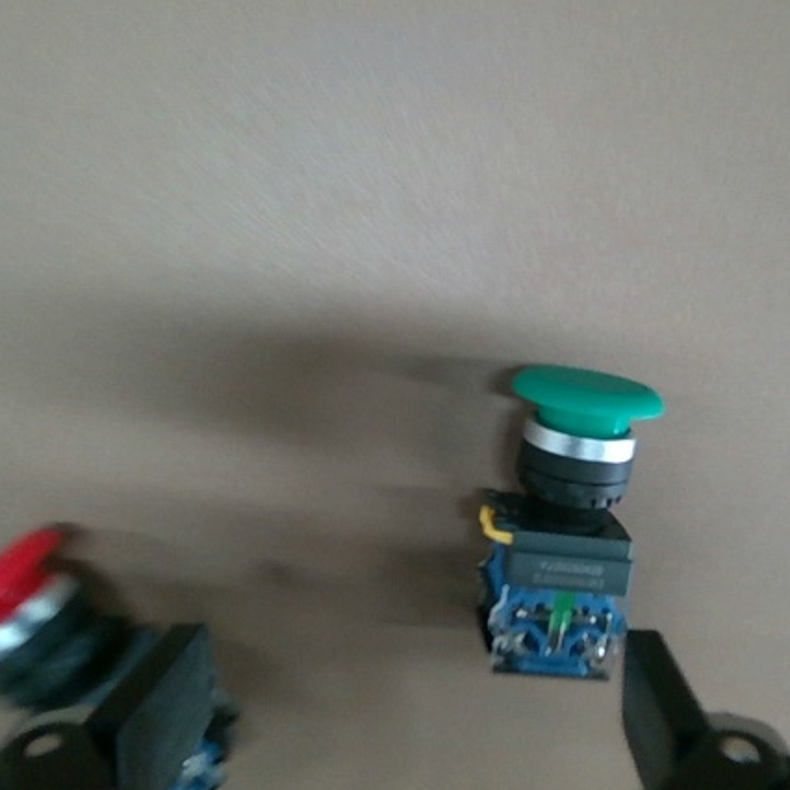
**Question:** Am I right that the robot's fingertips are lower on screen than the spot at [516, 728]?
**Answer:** no

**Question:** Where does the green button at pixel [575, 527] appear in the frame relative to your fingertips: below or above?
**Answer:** above

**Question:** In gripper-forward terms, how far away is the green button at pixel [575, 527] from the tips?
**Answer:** 2.5 centimeters

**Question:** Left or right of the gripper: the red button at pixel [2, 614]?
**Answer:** left

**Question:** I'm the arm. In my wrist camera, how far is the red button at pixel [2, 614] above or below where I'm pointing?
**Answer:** up: 0.6 centimeters

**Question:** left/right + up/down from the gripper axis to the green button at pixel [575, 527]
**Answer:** right: 3.9 centimeters; up: 2.0 centimeters

